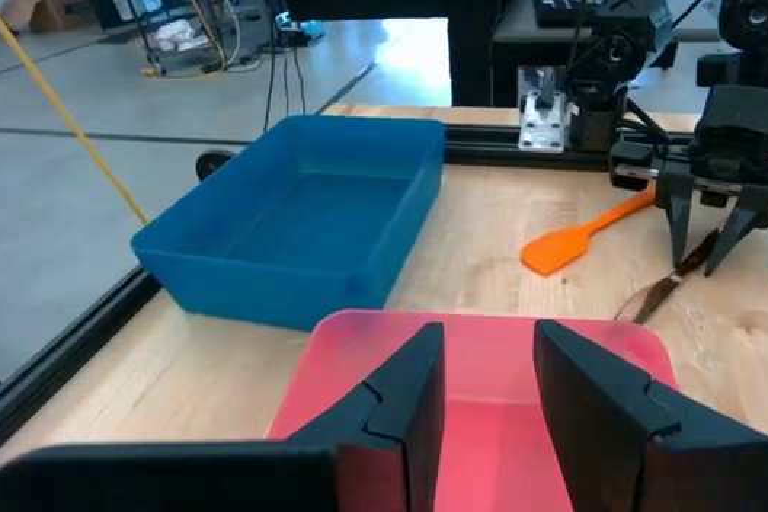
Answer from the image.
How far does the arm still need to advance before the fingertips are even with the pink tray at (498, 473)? 10.7 cm
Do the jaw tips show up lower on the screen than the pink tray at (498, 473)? no
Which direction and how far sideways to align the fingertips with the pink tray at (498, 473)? 2.1 cm right
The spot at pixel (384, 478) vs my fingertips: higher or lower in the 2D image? lower
